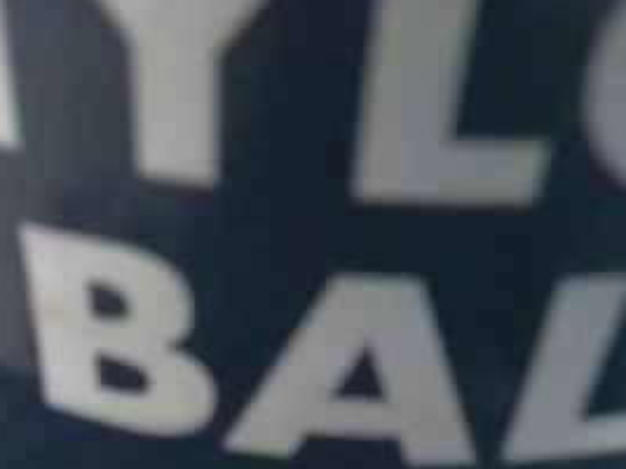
* **distance from camera to the spot at pixel x=409, y=76:** 4 centimeters.
* **the spot at pixel x=282, y=15 range from camera:** 4 centimeters.
* **the spot at pixel x=94, y=29 depth value:** 4 centimeters.
* **lens-to-spot at pixel x=48, y=78 distance:** 4 centimeters.
